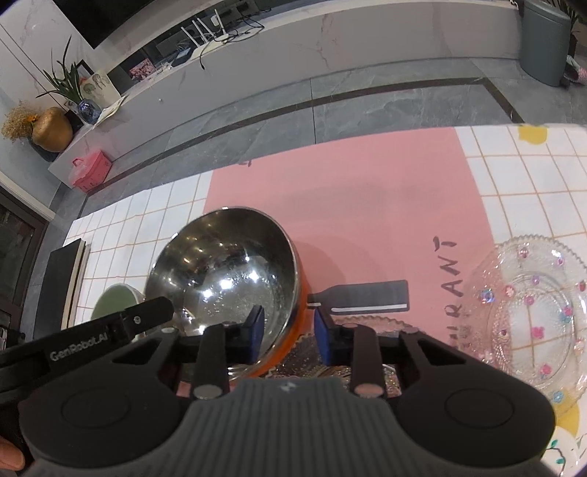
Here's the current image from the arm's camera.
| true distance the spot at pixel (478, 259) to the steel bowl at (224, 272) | 0.196 meters |
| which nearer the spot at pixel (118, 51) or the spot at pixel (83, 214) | the spot at pixel (118, 51) |
